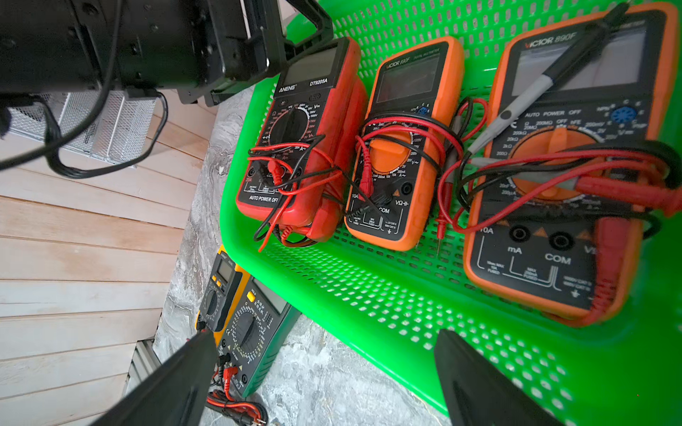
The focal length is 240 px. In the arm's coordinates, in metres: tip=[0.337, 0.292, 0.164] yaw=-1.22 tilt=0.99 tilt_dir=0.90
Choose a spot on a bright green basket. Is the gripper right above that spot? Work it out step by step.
Bright green basket: pixel (602, 375)
Spot straight below the gripper: (390, 331)
Error right in the image ~ 0.088 m
Error up in the image ~ -0.017 m
Image right, in the arm's axes = (cos(yaw), sin(yaw)) = (cos(-1.22), sin(-1.22)) = (0.344, -0.939)
Image up, in the arm's axes = (-sin(yaw), cos(yaw)) = (0.939, 0.344)
Move = error right * image right + error up * image up = 0.088 * (0.344, -0.939) + (-0.017) * (0.939, 0.344) = (0.014, -0.088) m
Target = tip + move = (0.337, 0.292) + (0.014, -0.088) = (0.351, 0.204) m
Length of the move = sqrt(0.014**2 + (-0.088)**2) = 0.089 m
Lined up (within 0.02 m)? 0.089 >= 0.02, so no
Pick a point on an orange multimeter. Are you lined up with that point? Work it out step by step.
Orange multimeter: pixel (529, 258)
Spot straight below the gripper: (390, 331)
Error right in the image ~ 0.071 m
Error up in the image ~ 0.039 m
Image right, in the arm's axes = (cos(yaw), sin(yaw)) = (cos(-1.22), sin(-1.22)) = (0.344, -0.939)
Image up, in the arm's axes = (-sin(yaw), cos(yaw)) = (0.939, 0.344)
Move = error right * image right + error up * image up = 0.071 * (0.344, -0.939) + 0.039 * (0.939, 0.344) = (0.061, -0.053) m
Target = tip + move = (0.337, 0.292) + (0.061, -0.053) = (0.398, 0.239) m
Length of the move = sqrt(0.061**2 + (-0.053)**2) = 0.081 m
Lined up (within 0.02 m)? 0.081 >= 0.02, so no
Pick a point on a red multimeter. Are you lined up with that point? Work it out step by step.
Red multimeter: pixel (318, 105)
Spot straight below the gripper: (390, 331)
Error right in the image ~ -0.053 m
Error up in the image ~ 0.173 m
Image right, in the arm's axes = (cos(yaw), sin(yaw)) = (cos(-1.22), sin(-1.22)) = (0.344, -0.939)
Image up, in the arm's axes = (-sin(yaw), cos(yaw)) = (0.939, 0.344)
Move = error right * image right + error up * image up = -0.053 * (0.344, -0.939) + 0.173 * (0.939, 0.344) = (0.144, 0.109) m
Target = tip + move = (0.337, 0.292) + (0.144, 0.109) = (0.481, 0.401) m
Length of the move = sqrt(0.144**2 + 0.109**2) = 0.181 m
Lined up (within 0.02 m)? 0.181 >= 0.02, so no
